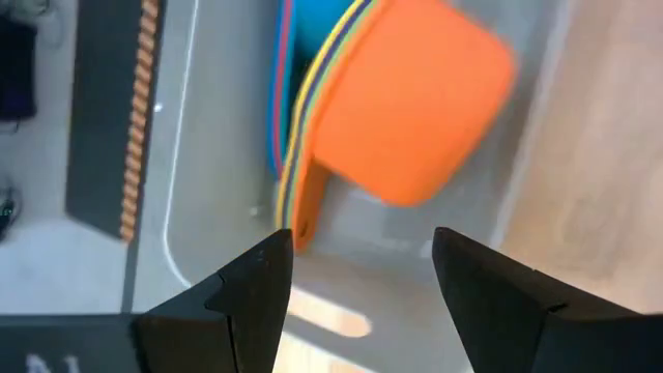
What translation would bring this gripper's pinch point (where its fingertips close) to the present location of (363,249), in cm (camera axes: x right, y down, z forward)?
(0.6, 1.5, 8.3)

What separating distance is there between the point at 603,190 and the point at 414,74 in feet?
0.357

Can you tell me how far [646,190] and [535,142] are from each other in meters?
0.049

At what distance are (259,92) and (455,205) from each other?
0.115 m

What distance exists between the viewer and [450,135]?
0.387ft

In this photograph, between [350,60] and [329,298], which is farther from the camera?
[329,298]

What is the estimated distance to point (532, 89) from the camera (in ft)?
0.517

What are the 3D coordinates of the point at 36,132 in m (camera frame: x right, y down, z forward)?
(-1.440, -0.278, 1.607)

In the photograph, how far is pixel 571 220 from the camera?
0.156 m

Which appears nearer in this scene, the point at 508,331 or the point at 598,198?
the point at 508,331

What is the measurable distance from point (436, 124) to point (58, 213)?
2.027m

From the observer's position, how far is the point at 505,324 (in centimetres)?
6.9

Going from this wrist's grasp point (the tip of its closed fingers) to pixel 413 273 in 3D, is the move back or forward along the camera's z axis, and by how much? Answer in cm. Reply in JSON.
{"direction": "forward", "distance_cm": 7.3}

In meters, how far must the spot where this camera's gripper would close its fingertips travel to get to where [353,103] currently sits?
0.051

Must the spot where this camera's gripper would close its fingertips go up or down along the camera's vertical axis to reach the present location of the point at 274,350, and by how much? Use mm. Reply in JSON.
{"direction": "down", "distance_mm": 22}

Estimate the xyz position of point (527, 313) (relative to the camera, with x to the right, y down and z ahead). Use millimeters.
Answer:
(36, 23, 62)

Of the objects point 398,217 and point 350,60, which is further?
point 398,217

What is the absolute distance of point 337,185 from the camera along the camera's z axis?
19.6cm

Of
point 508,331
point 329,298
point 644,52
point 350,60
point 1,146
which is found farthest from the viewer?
point 1,146

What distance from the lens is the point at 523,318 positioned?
6.4 cm

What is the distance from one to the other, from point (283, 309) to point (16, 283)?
2.443 meters

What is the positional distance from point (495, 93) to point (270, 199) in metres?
0.132

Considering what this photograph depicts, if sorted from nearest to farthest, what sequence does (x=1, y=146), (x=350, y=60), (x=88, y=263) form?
(x=350, y=60)
(x=88, y=263)
(x=1, y=146)

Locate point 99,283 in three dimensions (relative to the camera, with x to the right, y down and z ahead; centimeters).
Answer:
(-108.6, 43.5, 154.0)

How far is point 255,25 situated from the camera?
0.480 ft

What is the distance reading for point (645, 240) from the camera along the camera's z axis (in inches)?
5.75

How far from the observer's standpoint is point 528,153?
0.526 feet
